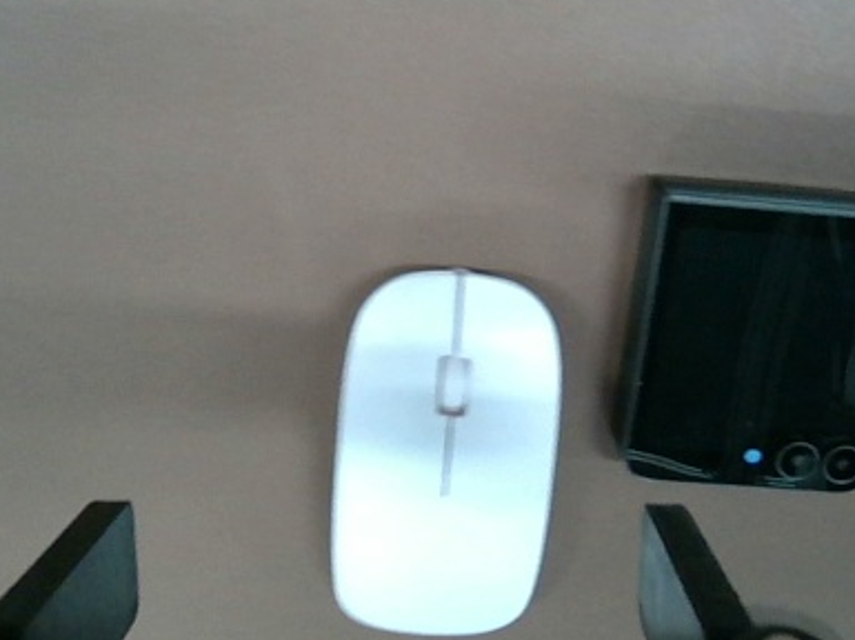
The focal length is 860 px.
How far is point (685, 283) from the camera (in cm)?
22.1
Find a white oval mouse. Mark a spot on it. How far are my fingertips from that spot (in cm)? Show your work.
Where the fingertips would meet: pixel (388, 553), depth ≈ 16.4 cm
White oval mouse: pixel (447, 418), depth ≈ 22.0 cm
Ahead = object depth - fingertip depth = 22.0 - 16.4 = 5.6 cm
Right of the fingertips ≈ 1.2 cm
Down from the fingertips ≈ -1.3 cm
Total distance = sqrt(ahead^2 + right^2 + down^2) = sqrt(5.6^2 + 1.2^2 + (-1.3)^2) = 5.9 cm
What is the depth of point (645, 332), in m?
0.223
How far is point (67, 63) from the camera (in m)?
0.220
